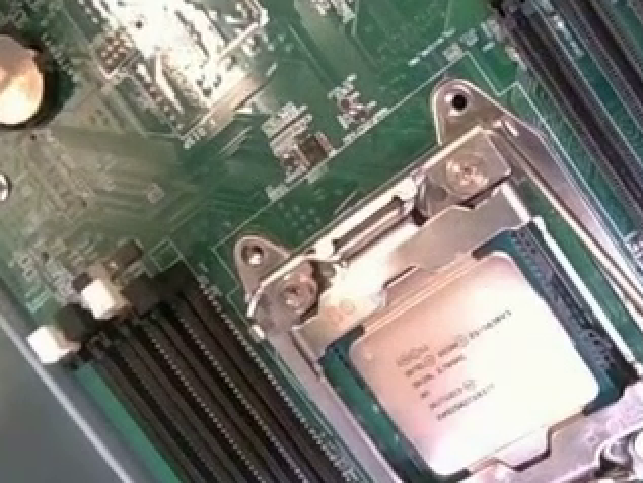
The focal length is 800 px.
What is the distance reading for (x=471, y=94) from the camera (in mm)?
166

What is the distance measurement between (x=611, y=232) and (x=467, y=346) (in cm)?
3.7

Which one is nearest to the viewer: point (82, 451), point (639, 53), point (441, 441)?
point (639, 53)

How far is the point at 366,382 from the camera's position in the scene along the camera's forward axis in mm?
179

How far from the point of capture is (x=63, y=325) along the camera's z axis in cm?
18.3

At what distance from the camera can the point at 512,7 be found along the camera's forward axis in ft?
0.50

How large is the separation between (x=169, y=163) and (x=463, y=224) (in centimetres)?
7.0

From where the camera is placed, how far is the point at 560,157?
16.4 centimetres

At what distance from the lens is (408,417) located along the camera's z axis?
6.98 inches

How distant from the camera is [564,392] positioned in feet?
0.55

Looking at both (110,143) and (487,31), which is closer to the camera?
(487,31)

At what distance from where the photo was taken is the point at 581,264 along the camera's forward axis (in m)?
0.17

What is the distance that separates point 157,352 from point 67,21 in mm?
80

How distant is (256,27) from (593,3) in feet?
0.22

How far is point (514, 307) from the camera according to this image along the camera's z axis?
0.17 m

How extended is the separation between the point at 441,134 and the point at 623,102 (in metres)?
0.04

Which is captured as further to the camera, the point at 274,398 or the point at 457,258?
the point at 274,398

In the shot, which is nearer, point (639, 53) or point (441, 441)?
point (639, 53)

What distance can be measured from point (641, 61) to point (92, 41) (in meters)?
0.12

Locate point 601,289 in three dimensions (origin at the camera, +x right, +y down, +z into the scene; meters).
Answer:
(0.058, 0.010, 0.166)

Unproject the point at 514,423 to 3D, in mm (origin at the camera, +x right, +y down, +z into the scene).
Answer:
(42, 40, 171)

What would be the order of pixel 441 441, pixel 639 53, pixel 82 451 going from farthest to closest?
pixel 82 451
pixel 441 441
pixel 639 53

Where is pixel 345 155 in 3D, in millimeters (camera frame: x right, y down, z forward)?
(5, -18, 177)
